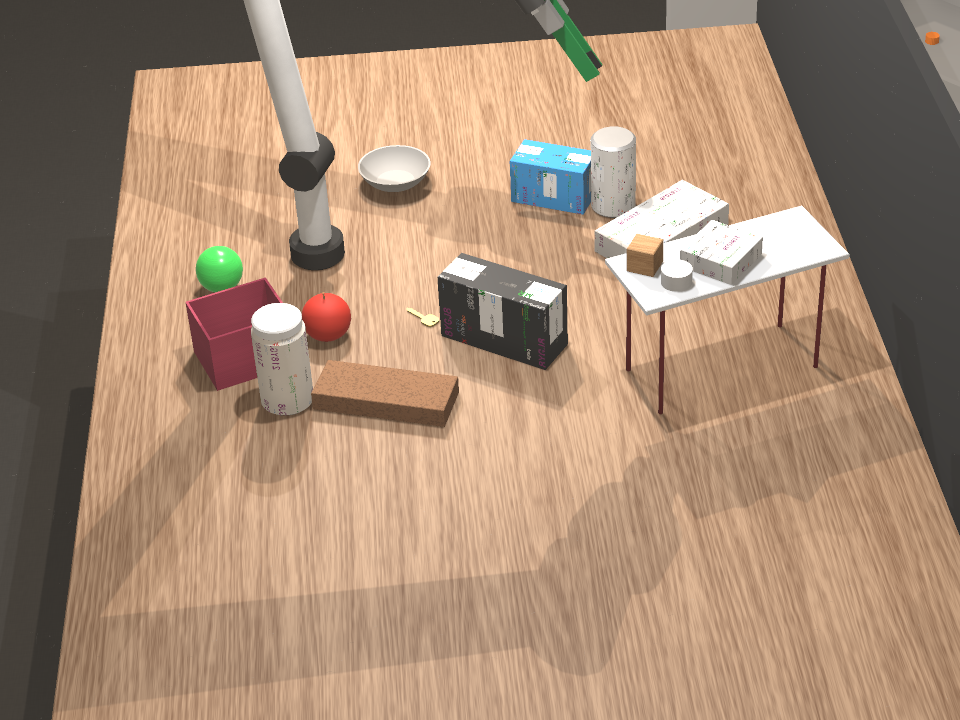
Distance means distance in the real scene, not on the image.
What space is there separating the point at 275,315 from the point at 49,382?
4.085 feet

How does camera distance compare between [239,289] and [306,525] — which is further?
[239,289]

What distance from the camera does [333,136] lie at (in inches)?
120.09

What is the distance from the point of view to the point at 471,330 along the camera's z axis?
2593 millimetres

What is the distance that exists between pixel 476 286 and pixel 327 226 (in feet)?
1.010

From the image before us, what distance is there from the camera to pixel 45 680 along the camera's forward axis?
298.5 cm

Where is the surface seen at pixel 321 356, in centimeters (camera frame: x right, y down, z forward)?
(-21.6, -0.5, 260.8)

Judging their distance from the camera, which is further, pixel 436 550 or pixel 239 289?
pixel 239 289

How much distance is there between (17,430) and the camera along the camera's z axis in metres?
3.463

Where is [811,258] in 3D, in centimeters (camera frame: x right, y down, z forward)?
(41.9, -12.8, 242.5)

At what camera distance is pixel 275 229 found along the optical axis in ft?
9.357

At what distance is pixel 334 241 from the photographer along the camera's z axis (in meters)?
2.760

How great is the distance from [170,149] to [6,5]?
6.302 feet

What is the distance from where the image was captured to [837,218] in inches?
109.93

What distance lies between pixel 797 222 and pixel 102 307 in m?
1.705

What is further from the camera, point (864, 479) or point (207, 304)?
point (207, 304)

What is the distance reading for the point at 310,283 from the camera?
107.92 inches
